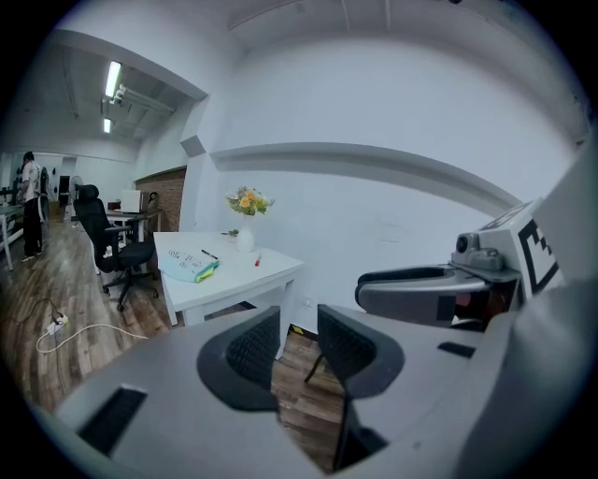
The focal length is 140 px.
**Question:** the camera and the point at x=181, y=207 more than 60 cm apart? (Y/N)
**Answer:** Y

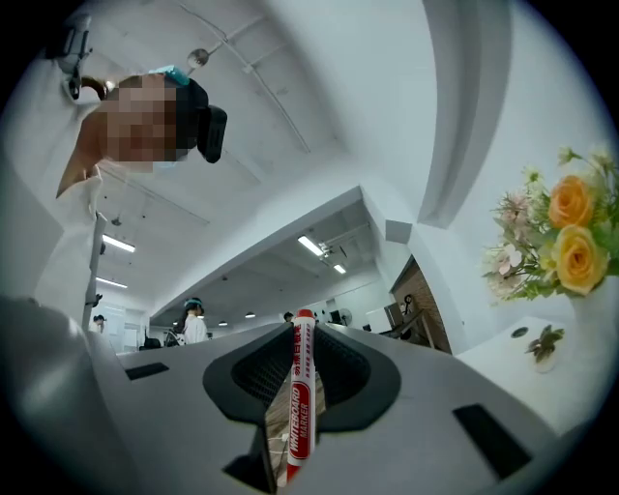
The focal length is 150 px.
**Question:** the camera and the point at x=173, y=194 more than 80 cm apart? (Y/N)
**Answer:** Y

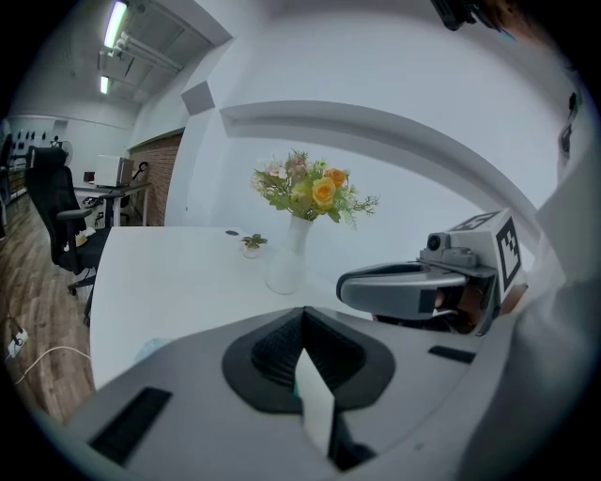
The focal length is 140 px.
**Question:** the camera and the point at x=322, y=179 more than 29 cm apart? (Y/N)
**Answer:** N

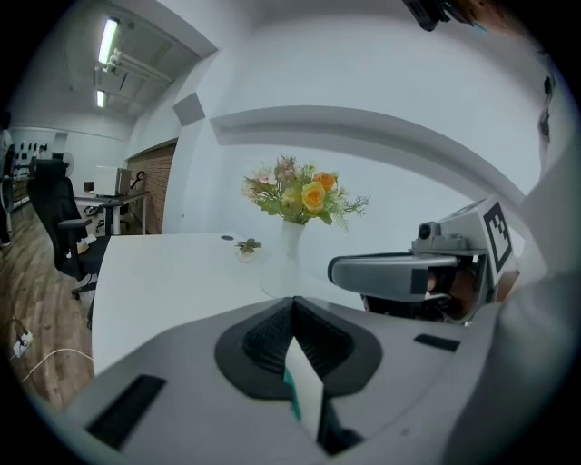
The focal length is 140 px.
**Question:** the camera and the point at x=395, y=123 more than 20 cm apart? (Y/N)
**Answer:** Y

